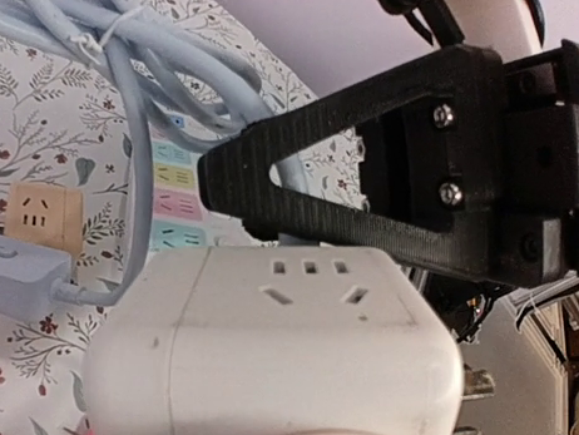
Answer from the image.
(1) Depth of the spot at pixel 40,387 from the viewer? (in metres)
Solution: 0.252 metres
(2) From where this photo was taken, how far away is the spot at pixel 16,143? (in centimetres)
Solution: 33.4 centimetres
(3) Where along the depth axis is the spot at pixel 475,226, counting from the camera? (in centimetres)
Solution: 10.8 centimetres
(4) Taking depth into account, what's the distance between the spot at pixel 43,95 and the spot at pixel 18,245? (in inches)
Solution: 9.3 inches
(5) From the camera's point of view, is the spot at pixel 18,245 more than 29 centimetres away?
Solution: no
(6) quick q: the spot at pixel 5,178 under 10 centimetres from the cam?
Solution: no
